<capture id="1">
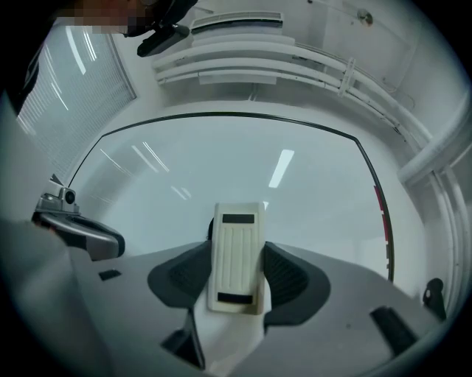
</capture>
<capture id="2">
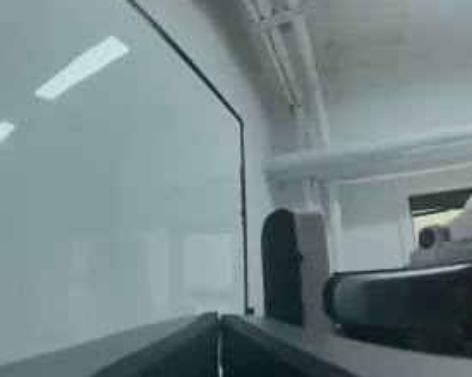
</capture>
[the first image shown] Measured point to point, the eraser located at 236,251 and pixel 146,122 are 49.9 centimetres apart.
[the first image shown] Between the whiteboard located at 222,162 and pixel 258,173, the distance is 6.5 centimetres.
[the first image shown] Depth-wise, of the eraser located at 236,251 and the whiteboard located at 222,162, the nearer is the eraser.
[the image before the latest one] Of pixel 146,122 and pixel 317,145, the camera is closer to pixel 317,145.
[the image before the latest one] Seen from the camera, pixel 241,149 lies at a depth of 20.2 centimetres.
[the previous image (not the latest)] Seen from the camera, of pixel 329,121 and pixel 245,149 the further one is pixel 329,121.
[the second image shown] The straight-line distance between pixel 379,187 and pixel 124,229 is 239.6 centimetres.
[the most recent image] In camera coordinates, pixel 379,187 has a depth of 222.5 centimetres.
